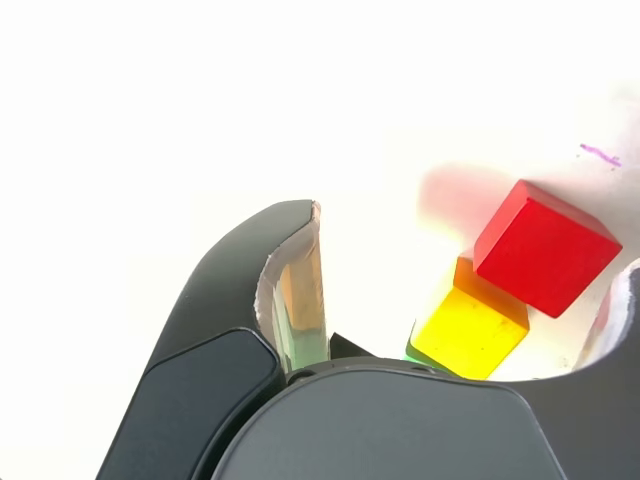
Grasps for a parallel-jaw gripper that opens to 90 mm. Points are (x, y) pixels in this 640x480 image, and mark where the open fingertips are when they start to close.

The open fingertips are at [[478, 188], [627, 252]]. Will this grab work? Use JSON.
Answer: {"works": true}

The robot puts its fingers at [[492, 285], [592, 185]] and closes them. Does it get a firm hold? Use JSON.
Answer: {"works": false, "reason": "blocked"}

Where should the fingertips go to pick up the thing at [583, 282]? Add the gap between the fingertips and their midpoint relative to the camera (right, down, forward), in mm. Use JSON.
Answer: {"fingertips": [[453, 196], [625, 282]], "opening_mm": 87, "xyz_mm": [106, -1, 187]}

